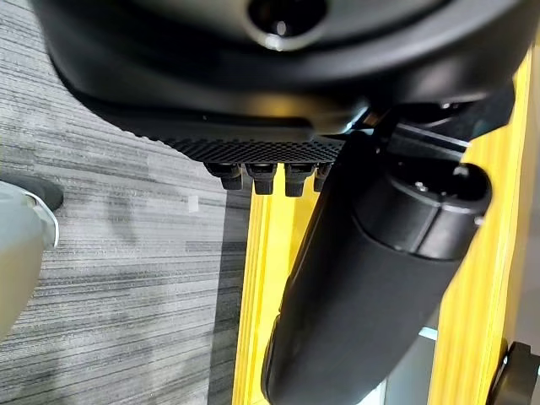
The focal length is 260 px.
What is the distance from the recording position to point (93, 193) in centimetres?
51.5

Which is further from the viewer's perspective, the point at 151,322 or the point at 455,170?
the point at 151,322

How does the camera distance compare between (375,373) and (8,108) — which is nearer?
(375,373)

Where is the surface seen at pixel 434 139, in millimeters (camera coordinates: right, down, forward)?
(39, -18, 65)

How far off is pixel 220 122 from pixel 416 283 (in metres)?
0.065

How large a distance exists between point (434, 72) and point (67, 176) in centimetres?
62.1

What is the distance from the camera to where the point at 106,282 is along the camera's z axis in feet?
1.791

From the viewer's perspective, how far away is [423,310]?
7.4 centimetres

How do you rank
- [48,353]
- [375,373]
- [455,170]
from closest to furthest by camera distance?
[455,170] → [375,373] → [48,353]

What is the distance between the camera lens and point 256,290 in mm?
576

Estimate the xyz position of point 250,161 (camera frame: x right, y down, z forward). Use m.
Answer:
(-0.013, -0.021, 0.106)

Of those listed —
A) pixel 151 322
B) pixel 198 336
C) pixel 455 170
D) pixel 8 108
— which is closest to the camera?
pixel 455 170

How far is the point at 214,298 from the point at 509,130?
2.332 ft

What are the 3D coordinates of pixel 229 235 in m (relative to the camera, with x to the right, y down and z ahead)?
(-0.151, 0.068, 0.736)

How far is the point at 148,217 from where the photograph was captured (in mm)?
588

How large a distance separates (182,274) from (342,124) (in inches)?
26.62

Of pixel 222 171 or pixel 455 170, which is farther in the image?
pixel 222 171

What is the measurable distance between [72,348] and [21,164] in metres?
0.368

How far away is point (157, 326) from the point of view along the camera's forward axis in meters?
0.622

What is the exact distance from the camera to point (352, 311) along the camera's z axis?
77 mm

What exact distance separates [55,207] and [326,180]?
1.913 ft

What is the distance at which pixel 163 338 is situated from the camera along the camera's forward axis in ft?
2.082

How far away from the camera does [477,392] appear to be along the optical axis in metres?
0.200
